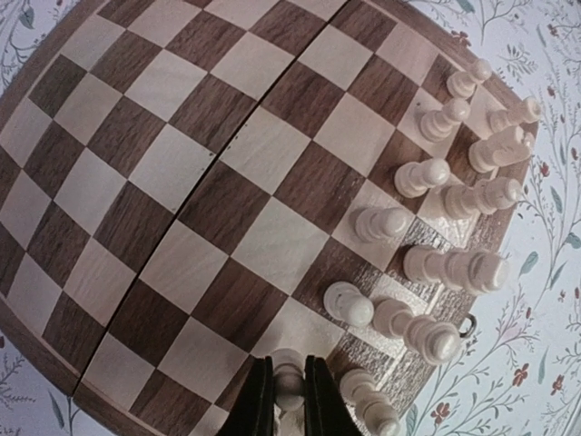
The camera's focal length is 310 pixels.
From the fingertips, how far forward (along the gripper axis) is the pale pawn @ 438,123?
about 74 mm

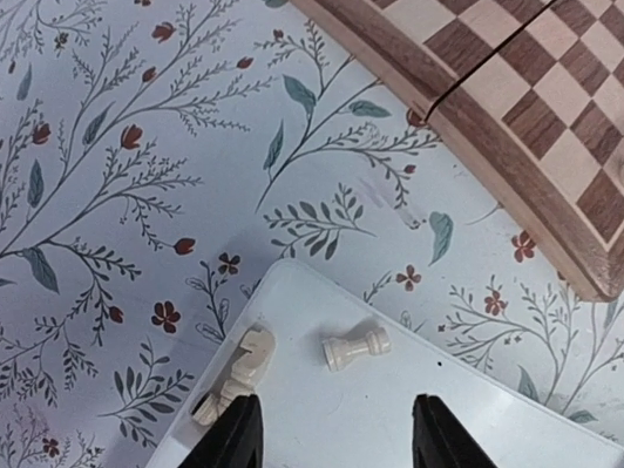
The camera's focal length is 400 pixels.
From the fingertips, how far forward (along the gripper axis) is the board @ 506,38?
about 161 mm

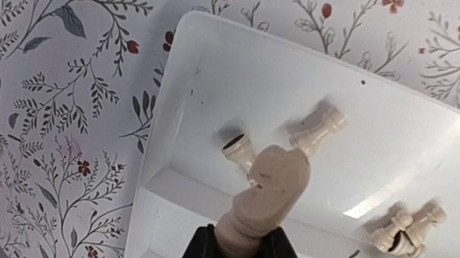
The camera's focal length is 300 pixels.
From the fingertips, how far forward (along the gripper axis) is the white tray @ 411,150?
about 58 mm

